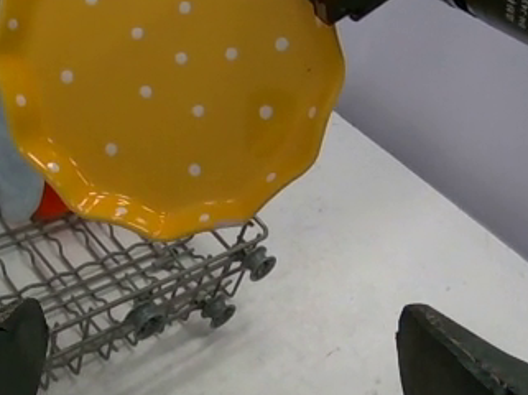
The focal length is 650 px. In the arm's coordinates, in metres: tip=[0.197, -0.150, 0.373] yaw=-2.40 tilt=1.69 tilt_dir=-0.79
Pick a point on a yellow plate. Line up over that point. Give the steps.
Yellow plate: pixel (163, 50)
Going straight down, the gripper lands: below the picture
Offset right in the picture ≈ -0.024 m
Offset up in the picture ≈ 0.240 m
Picture right, in the arm's axes = (cos(yaw), sin(yaw)) = (cos(-2.40), sin(-2.40)) = (-0.737, -0.675)
Picture up, in the arm's axes = (-sin(yaw), cos(yaw)) = (0.675, -0.737)
Move = offset right × picture right + offset up × picture up = -0.024 × (-0.737, -0.675) + 0.240 × (0.675, -0.737) = (0.180, -0.161) m
New position = tip + move = (0.197, -0.150) + (0.180, -0.161) = (0.377, -0.311) m
Length of the move = √(0.180² + (-0.161)²) = 0.241 m
Lined up before moving (within 0.02 m)? 0.241 ≥ 0.02, so no
